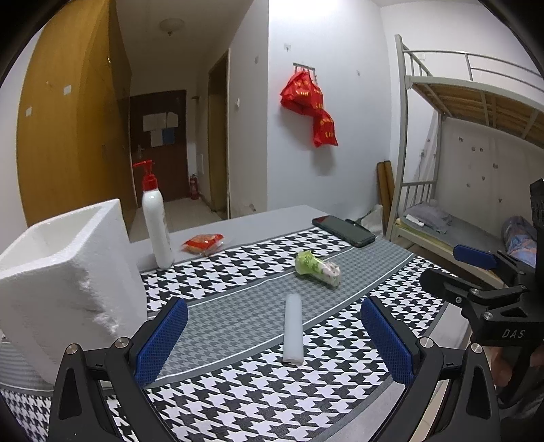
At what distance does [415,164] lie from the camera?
1.793 metres

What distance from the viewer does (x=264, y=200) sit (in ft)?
5.017

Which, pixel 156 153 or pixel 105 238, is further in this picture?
pixel 156 153

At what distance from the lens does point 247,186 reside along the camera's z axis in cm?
174.3

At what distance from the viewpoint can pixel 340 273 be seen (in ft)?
1.044

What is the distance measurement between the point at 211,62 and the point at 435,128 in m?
2.810

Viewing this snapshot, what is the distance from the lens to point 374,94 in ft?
5.284

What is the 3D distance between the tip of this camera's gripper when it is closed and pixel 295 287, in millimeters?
200

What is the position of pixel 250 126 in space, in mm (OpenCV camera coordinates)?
(-178, -849, 1461)

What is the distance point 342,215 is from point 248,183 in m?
0.942

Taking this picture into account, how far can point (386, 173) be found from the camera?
6.661 ft

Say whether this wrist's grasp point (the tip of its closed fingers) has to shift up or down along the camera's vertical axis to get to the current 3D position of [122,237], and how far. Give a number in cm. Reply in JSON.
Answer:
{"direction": "up", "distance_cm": 3.3}

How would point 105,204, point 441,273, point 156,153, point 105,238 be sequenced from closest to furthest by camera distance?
point 441,273 < point 105,238 < point 105,204 < point 156,153

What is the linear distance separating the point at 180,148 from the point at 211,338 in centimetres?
379.3

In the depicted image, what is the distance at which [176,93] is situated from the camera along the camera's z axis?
274.1cm

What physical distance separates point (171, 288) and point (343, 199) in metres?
1.836

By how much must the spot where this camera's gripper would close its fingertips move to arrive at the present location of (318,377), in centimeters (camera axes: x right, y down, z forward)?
(4.8, 11.4, 5.1)

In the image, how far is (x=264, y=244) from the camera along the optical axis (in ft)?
1.489

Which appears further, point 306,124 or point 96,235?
point 306,124

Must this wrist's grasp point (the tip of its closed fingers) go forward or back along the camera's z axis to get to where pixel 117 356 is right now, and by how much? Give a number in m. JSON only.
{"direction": "back", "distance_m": 0.079}

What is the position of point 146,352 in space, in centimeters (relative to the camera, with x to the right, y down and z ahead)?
(-5.0, 4.5, 6.2)

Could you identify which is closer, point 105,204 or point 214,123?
point 105,204

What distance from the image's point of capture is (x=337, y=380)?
0.577ft

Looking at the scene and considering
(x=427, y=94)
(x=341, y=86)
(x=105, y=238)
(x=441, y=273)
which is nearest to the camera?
(x=441, y=273)

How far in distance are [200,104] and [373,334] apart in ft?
11.602

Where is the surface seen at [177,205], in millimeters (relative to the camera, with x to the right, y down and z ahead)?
(-1640, -533, 3273)

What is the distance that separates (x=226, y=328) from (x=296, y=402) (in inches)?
5.07
